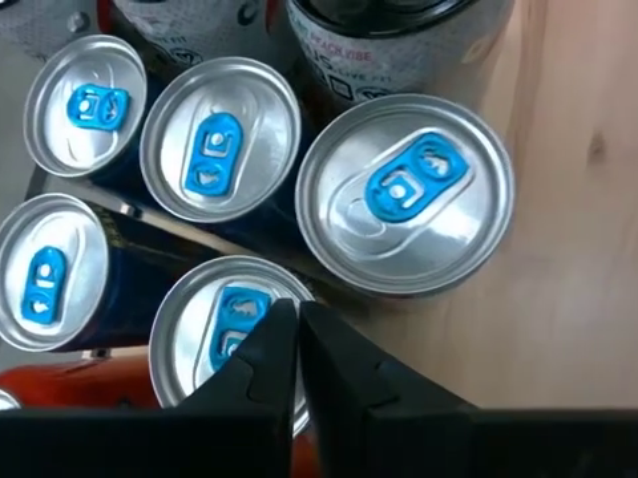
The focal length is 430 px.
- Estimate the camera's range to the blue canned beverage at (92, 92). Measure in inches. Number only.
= 5.6
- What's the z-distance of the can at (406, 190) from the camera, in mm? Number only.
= 105
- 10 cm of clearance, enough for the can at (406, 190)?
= Yep
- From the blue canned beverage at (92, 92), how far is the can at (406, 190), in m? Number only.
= 0.106
